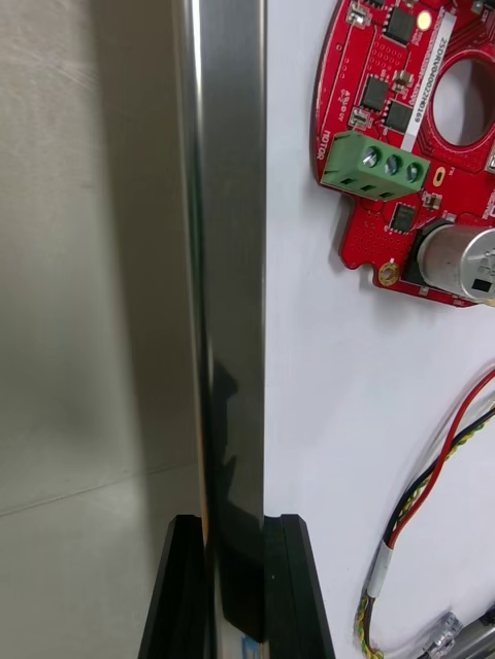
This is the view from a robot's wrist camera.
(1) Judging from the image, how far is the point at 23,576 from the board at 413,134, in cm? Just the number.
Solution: 15.5
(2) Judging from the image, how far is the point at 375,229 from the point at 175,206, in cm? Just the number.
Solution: 5.7
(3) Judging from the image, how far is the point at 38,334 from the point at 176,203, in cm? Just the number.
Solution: 4.1
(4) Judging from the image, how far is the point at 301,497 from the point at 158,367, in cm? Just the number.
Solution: 7.8
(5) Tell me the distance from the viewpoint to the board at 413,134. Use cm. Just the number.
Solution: 10.7
